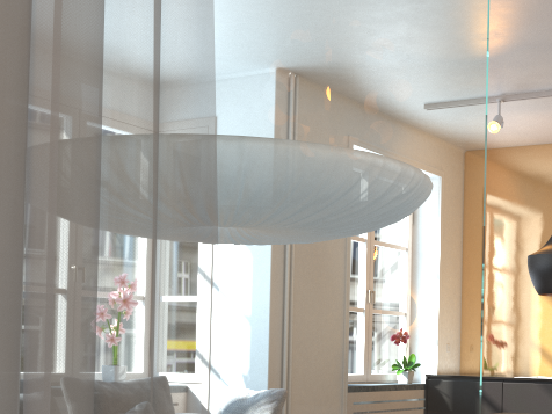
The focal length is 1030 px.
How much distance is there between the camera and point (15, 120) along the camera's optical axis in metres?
0.90

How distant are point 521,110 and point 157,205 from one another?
654cm

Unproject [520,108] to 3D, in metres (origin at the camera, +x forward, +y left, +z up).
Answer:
(7.25, -1.72, 0.69)

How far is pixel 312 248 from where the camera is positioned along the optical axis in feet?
6.64

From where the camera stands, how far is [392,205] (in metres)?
1.94

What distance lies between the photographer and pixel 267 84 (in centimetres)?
214

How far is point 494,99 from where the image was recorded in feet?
22.8

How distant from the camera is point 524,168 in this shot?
8.46 meters

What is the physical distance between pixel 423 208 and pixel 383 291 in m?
0.17

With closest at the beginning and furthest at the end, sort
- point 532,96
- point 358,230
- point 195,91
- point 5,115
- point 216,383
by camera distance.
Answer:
point 5,115 < point 216,383 < point 195,91 < point 358,230 < point 532,96

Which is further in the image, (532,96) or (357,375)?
(532,96)

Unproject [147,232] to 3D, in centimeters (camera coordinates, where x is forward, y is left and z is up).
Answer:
(107, 13, -3)

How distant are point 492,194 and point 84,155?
7870 millimetres

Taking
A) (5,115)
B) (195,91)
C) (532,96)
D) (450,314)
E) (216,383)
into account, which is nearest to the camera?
(5,115)

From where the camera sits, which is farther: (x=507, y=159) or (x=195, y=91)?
(x=507, y=159)

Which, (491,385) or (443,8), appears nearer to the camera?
(443,8)

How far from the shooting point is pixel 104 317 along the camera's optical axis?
1.05 metres

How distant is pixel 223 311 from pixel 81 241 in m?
1.18

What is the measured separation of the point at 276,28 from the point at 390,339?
69cm

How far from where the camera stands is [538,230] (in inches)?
328

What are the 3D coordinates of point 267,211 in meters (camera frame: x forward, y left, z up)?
(2.10, 0.02, -0.01)

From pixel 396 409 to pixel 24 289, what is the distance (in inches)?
42.4

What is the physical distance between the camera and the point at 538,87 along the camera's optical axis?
6.69 m
